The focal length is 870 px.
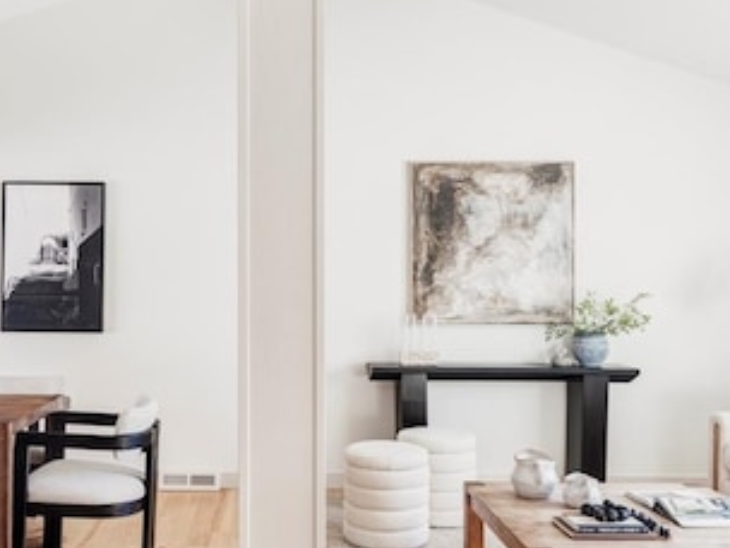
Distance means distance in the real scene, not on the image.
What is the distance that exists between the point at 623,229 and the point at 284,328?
384 centimetres

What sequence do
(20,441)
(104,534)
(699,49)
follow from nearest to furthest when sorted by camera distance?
(20,441)
(104,534)
(699,49)

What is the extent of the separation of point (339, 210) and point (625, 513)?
2.85 meters

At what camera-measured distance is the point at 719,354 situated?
5.40 m

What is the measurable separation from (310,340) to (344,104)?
3.53 meters

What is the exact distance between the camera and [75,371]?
5.25 metres

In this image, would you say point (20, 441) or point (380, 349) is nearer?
point (20, 441)

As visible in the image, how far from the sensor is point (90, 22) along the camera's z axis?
534cm

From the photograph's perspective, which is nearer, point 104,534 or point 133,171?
point 104,534

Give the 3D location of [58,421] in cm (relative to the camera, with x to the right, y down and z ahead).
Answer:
(-138, 67, 391)

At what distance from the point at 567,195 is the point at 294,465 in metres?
3.78

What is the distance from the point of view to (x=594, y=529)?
2818 millimetres

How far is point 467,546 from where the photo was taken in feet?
11.6

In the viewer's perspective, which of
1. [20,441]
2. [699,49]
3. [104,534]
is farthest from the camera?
[699,49]

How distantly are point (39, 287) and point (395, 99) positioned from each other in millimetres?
2433

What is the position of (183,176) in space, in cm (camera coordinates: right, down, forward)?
(-110, -59, 531)

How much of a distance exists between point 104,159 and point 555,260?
9.25 feet

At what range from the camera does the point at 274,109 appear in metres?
2.05

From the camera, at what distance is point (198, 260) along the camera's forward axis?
530 cm

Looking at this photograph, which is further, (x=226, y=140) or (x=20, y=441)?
(x=226, y=140)

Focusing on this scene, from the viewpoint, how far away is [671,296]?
541cm

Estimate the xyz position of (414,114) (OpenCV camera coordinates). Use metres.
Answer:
(0.30, -0.98, 5.39)

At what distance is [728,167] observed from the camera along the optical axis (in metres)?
5.44
